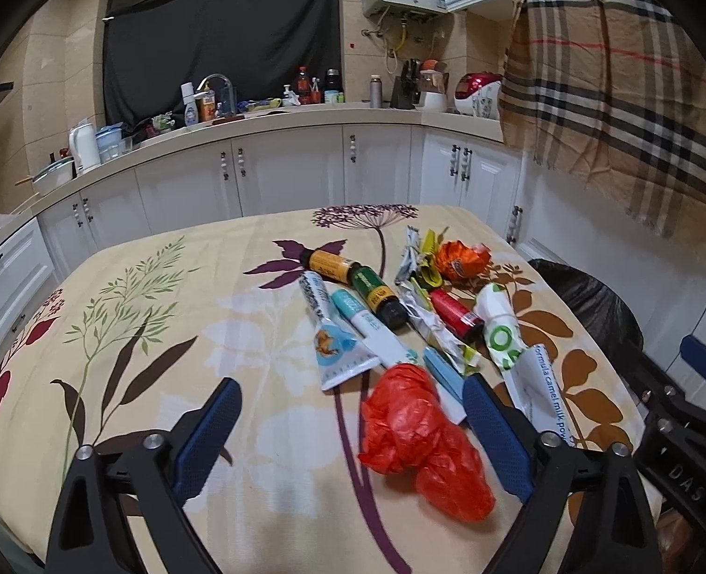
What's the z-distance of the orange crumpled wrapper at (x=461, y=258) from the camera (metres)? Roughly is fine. 0.27
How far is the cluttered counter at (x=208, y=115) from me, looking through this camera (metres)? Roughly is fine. 1.25
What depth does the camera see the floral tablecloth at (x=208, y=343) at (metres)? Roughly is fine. 0.22
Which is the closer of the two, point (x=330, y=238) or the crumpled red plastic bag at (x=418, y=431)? crumpled red plastic bag at (x=418, y=431)
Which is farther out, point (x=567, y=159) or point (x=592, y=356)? point (x=567, y=159)
